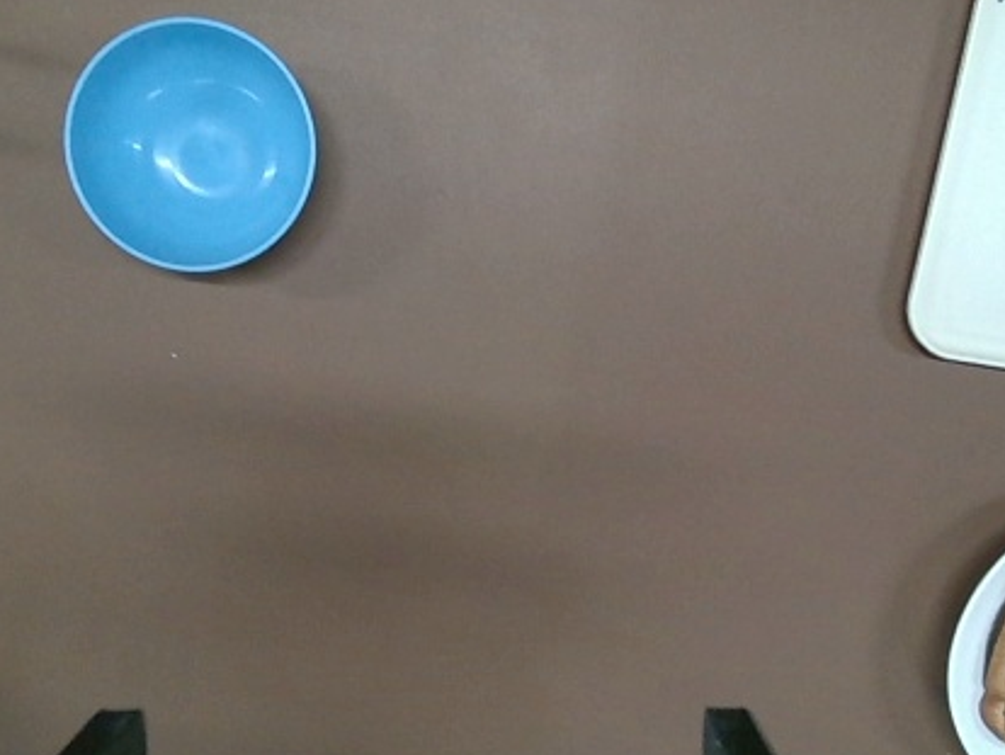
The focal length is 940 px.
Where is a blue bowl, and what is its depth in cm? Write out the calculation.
Location: (192, 144)
Endpoints: (189, 18), (189, 270)
Span in pixels = 270 − 18 = 252 px
Physical span ≈ 13.6 cm
Depth = focal length × physical span / span in pixels = 940 × 13.6 / 252 = 50.7 cm
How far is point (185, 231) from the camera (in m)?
0.541
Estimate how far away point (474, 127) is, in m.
0.558
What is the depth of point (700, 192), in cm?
57.0
